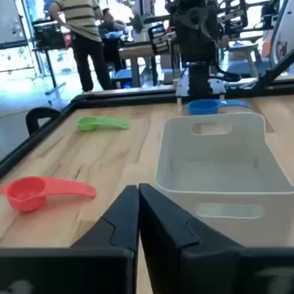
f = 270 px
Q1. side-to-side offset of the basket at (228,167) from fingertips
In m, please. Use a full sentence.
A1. To line the gripper up with the basket at (228,167), it needs to move 0.174 meters to the right.

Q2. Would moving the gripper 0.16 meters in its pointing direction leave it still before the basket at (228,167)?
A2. yes

